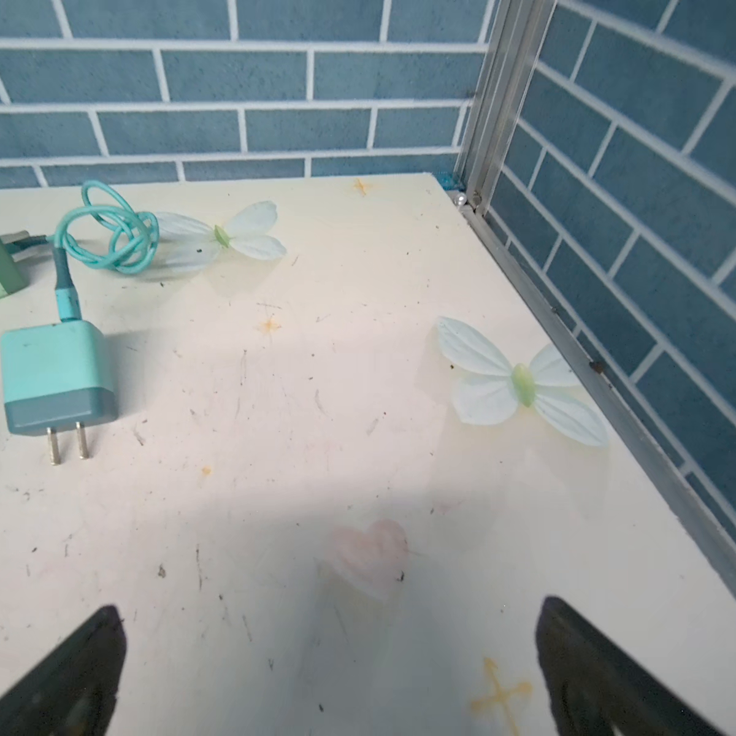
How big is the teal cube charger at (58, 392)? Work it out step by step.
Real size ≈ 4.7 cm
Opposite edges: (46, 325), (65, 429)
Size in pixels = sqrt((65 - 46)^2 + (429 - 325)^2) = 106 px
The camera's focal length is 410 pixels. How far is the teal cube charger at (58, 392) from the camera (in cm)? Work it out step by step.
Distance = focal length * real size / size in pixels = 410 * 4.7 / 106 = 18.2 cm
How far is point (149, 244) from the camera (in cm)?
27.3
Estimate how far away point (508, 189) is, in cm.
42.0
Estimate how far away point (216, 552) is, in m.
0.181
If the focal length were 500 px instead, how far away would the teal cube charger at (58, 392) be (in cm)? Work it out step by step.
Distance = focal length * real size / size in pixels = 500 * 4.7 / 106 = 22.2 cm
